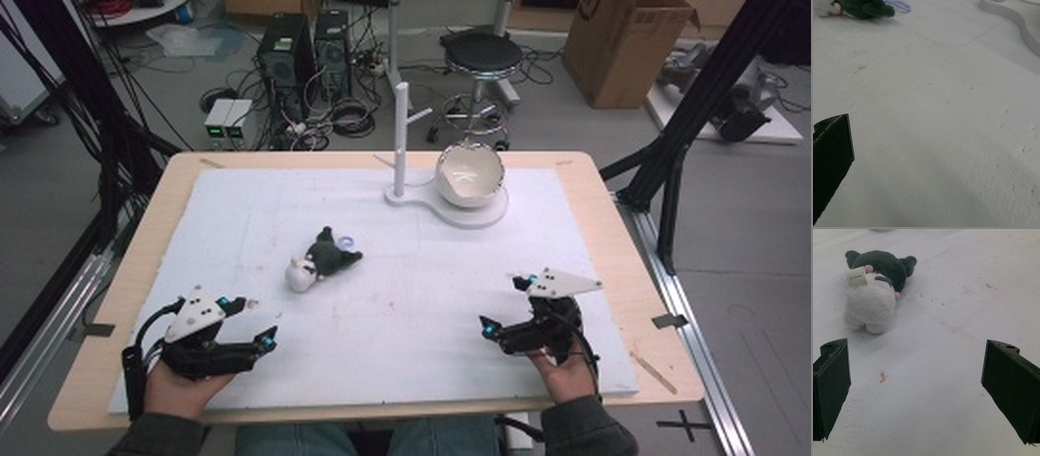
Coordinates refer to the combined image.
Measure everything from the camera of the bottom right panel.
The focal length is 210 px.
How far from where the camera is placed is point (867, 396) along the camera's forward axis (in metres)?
0.169

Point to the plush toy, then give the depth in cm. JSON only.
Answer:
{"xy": [875, 288], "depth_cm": 18.1}

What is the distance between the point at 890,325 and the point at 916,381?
7.5cm

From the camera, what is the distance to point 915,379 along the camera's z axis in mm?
184

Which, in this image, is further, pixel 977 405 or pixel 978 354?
pixel 978 354

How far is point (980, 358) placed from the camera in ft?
0.676

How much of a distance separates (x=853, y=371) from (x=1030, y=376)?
0.148 meters

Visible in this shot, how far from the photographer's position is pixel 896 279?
0.719 ft

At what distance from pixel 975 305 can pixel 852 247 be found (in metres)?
0.231

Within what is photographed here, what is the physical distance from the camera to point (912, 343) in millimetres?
210

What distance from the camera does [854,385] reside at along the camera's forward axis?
174 millimetres

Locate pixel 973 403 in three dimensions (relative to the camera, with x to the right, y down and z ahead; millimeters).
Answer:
(37, 50, 175)

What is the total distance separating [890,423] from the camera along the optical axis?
0.157 m

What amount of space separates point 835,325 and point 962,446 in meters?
0.172

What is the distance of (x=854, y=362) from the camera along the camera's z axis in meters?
0.189

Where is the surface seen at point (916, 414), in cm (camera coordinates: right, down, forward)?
(-0.8, 5.8, 16.4)

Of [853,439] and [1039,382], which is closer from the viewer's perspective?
[1039,382]

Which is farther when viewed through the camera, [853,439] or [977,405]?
[977,405]
